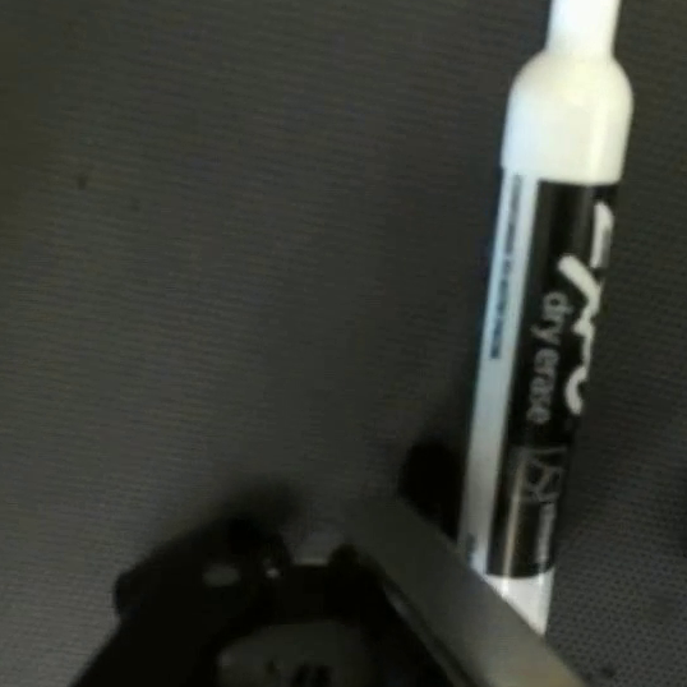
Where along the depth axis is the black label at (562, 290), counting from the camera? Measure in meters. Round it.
about 0.14 meters
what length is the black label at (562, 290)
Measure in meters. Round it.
about 0.06 meters
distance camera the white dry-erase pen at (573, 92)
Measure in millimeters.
about 130 millimeters
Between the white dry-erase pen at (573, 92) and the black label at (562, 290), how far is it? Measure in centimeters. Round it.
about 3 centimeters
